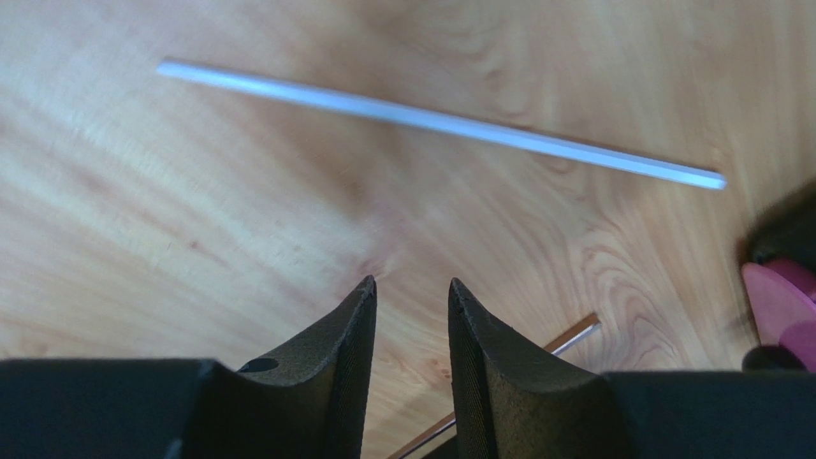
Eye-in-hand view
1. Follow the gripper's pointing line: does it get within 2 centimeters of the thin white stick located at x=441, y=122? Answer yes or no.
No
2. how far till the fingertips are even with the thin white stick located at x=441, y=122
48 millimeters or so.
